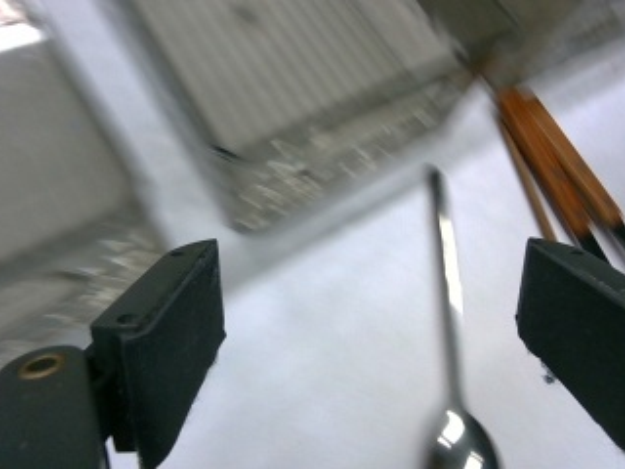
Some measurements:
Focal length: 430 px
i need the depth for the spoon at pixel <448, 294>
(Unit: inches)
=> That's 9 in.
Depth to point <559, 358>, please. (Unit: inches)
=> 3 in or so.
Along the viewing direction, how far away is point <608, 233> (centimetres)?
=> Close to 24 cm.
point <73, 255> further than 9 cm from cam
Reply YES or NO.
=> YES
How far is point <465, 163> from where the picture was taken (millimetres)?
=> 253 mm or so.
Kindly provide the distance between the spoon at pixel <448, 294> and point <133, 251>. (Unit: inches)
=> It comes to 6 in.
